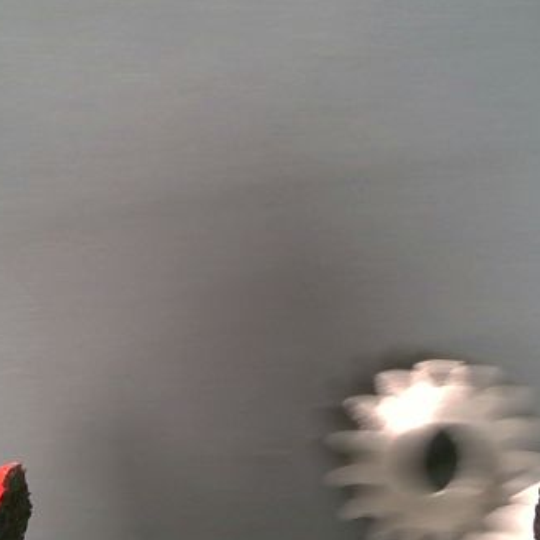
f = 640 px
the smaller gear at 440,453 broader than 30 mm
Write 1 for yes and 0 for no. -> 1
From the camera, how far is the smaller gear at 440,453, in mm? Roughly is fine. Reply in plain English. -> Measured from the camera, the smaller gear at 440,453 is 164 mm away.
